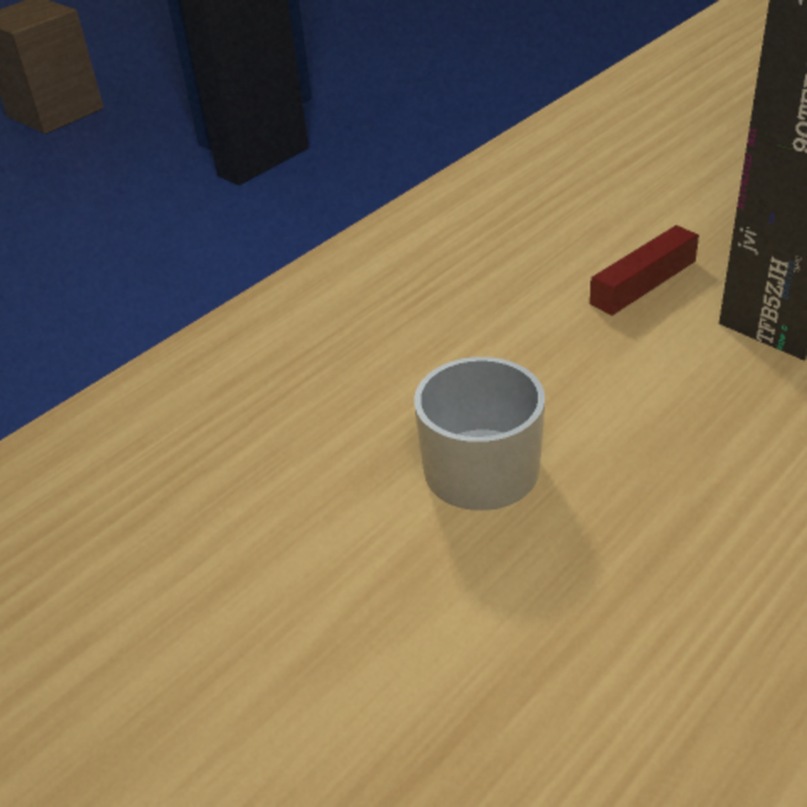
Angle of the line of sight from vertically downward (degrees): 50
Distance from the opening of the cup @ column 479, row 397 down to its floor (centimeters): 4.4
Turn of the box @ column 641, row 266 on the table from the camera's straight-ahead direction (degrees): 52
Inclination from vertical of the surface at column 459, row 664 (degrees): 90
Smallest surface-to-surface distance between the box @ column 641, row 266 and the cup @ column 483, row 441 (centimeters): 11.8
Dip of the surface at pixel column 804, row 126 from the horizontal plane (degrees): 90
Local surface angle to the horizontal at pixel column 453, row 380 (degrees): 89
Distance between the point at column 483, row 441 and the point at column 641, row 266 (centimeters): 20.4
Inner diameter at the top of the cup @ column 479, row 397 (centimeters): 5.6
